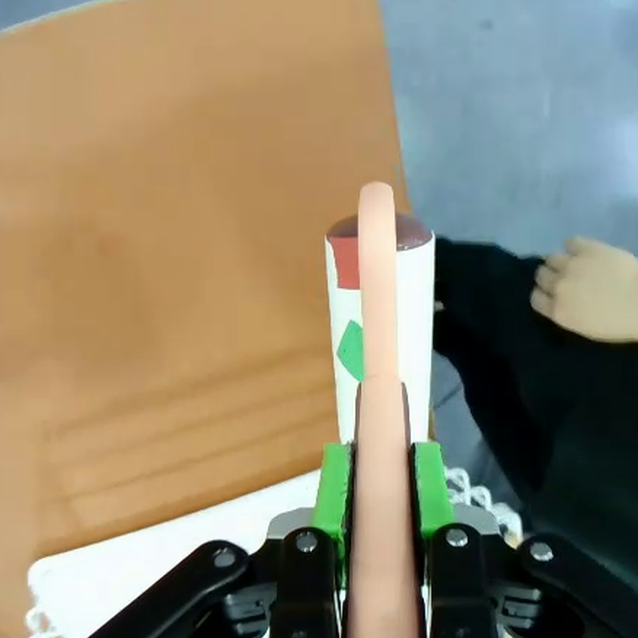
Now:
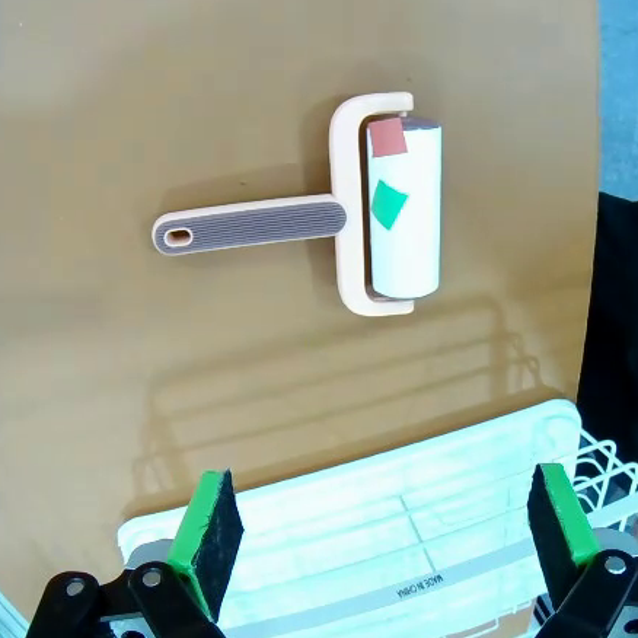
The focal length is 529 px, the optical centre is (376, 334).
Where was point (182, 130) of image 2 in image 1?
[44, 226]
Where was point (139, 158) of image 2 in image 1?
[13, 250]
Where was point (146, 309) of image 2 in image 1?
[30, 374]
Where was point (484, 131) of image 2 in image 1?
[293, 200]
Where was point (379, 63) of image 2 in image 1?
[193, 154]
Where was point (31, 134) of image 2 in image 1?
out of view
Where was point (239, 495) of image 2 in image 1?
[128, 537]
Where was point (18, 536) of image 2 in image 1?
out of view
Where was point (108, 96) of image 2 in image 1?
out of view
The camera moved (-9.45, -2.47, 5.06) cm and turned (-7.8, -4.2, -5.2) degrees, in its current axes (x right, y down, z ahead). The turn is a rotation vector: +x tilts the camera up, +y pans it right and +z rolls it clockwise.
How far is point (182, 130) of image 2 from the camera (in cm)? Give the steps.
In image 1: (44, 226)
Lens distortion: too large to triangulate
Estimated depth ≈ 27.5 cm
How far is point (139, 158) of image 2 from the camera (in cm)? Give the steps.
In image 1: (13, 250)
Lens distortion: too large to triangulate
Estimated depth ≈ 27.4 cm
